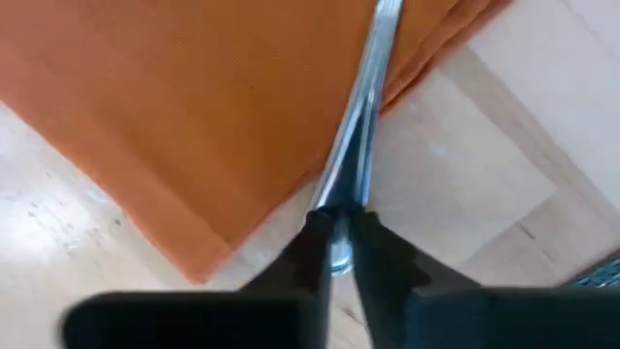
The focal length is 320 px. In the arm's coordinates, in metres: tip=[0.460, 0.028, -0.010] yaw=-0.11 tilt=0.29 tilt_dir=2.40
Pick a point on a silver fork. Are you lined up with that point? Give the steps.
Silver fork: pixel (366, 116)
Going straight down, the gripper lands at: (338, 229)
Offset right in the picture ≈ 0.009 m
Offset up in the picture ≈ 0.038 m
Picture right, in the arm's axes = (cos(yaw), sin(yaw)) = (cos(-0.11), sin(-0.11)) = (0.994, -0.110)
Picture up, in the arm's axes = (-sin(yaw), cos(yaw)) = (0.110, 0.994)
Move = offset right × picture right + offset up × picture up = 0.009 × (0.994, -0.110) + 0.038 × (0.110, 0.994) = (0.013, 0.037) m
Target = tip + move = (0.460, 0.028) + (0.013, 0.037) = (0.473, 0.065) m
Distance to move = √(0.013² + 0.037²) = 0.039 m
Lined up (within 0.02 m)? 0.039 ≥ 0.02, so no
